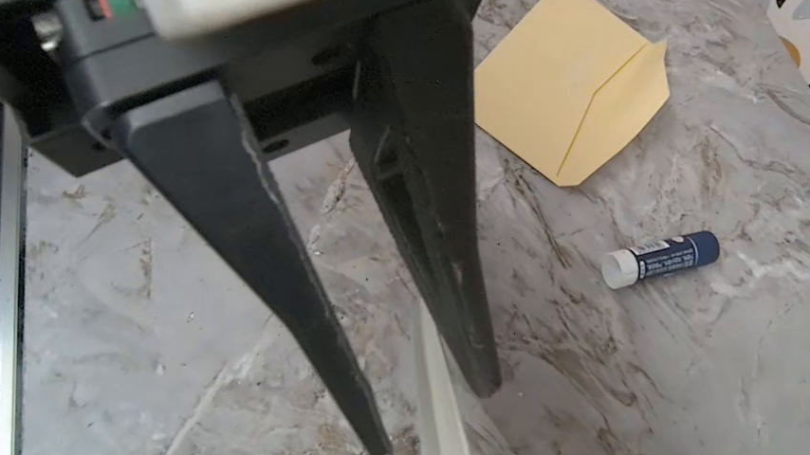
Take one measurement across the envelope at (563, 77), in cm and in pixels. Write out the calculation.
Real size ≈ 14.1 cm
Endpoints: (509, 33), (634, 136)
Size in pixels = √((634 − 509)² + (136 − 33)²) = 162 px
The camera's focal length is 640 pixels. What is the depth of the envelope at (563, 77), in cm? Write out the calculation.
Distance = focal length × real size / size in pixels = 640 × 14.1 / 162 = 55.7 cm
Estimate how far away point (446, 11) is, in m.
0.127
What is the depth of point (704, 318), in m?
0.491
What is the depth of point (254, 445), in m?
0.345
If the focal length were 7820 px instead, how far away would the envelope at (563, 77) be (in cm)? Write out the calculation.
Distance = focal length × real size / size in pixels = 7820 × 14.1 / 162 = 680.6 cm
